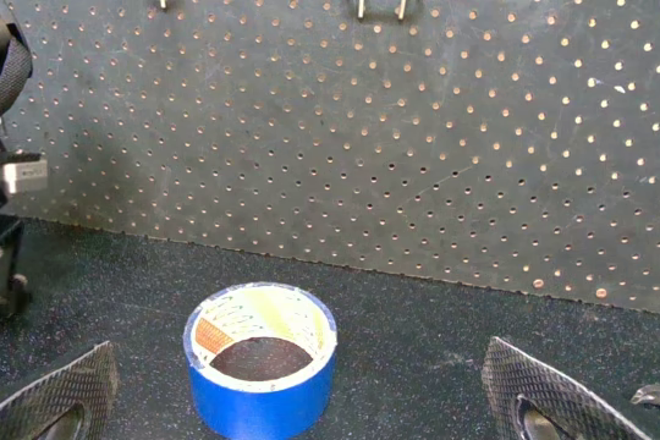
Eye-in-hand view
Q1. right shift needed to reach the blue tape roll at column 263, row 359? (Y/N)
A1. N

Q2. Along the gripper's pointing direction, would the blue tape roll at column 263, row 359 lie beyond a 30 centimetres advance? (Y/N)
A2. N

